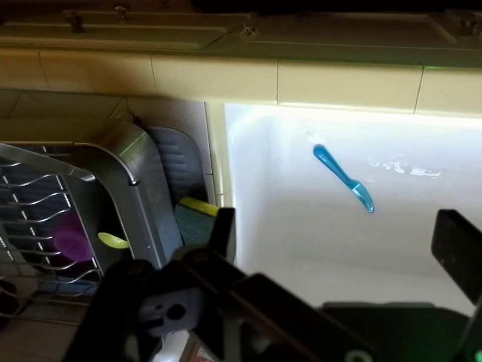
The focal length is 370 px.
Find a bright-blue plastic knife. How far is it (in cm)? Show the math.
Pixel: (343, 177)
Edges: (314, 144), (374, 208)
Apparent size = √((374 - 314)² + (208 - 144)²) = 88 px
Actual size ≈ 16.9 cm
Distance from the camera = focal length · actual size / apparent size = 370 · 16.9 / 88 = 71.1 cm
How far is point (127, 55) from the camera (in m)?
0.449
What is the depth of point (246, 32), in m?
0.480
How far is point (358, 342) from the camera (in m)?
0.073
